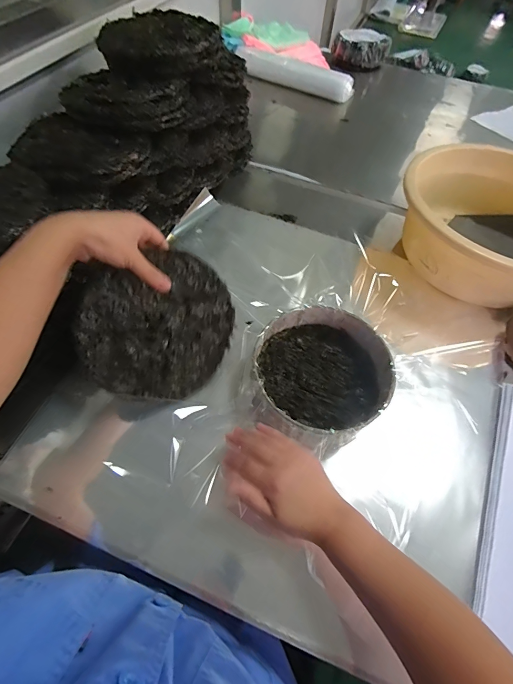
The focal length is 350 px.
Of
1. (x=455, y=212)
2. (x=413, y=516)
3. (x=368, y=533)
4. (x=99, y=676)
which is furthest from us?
(x=455, y=212)

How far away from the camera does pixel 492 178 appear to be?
0.702 meters

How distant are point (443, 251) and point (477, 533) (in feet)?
1.473

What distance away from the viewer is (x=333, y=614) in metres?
0.413

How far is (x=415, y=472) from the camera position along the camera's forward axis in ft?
1.602

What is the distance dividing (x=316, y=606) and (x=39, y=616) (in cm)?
30.4

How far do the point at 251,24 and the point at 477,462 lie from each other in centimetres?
145.4

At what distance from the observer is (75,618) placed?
27.4 cm

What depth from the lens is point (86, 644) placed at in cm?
27.4

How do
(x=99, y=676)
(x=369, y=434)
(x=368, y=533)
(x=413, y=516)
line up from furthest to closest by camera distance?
(x=369, y=434) > (x=413, y=516) > (x=368, y=533) > (x=99, y=676)

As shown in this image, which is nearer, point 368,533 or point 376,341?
point 368,533

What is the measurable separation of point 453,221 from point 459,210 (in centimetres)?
2.6

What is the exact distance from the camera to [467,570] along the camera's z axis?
0.416m

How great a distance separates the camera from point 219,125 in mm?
683

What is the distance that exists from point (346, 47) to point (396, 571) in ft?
4.794

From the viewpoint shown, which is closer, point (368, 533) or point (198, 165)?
point (368, 533)

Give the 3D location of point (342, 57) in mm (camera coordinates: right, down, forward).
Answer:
(289, -952, 1190)

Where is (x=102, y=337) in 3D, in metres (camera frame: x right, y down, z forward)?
(-0.191, -0.005, 0.441)

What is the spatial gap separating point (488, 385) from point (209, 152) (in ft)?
2.094

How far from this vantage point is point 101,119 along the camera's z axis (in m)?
0.522

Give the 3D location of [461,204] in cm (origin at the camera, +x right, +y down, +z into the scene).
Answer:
(43.6, -29.2, 75.4)

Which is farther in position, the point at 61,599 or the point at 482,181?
the point at 482,181

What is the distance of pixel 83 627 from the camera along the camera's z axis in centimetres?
27.5
